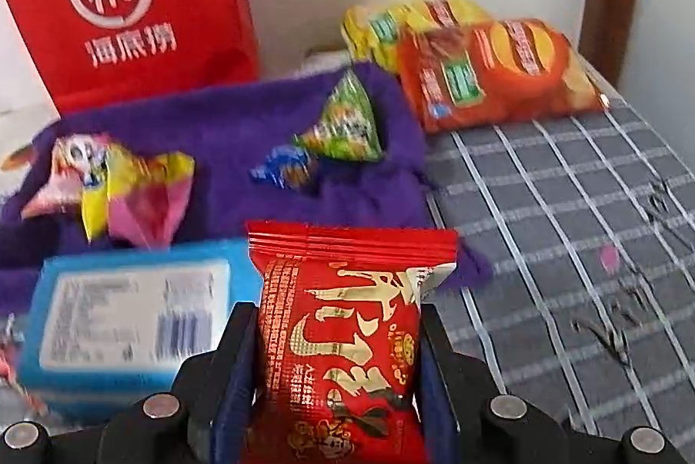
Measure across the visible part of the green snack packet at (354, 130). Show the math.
Real size ~ 5.8 cm
Edges: (324, 107), (382, 152)
Size in the image = sqrt((382 - 324)**2 + (152 - 107)**2) = 73 px
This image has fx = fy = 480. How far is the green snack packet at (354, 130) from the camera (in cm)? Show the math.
Depth = focal length * real size / size in the image = 480 * 5.8 / 73 = 38.1 cm
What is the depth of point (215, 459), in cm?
6.9
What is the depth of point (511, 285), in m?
0.292
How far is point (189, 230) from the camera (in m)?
0.347
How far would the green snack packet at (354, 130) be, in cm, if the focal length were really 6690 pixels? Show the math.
Depth = focal length * real size / size in the image = 6690 * 5.8 / 73 = 531.5 cm
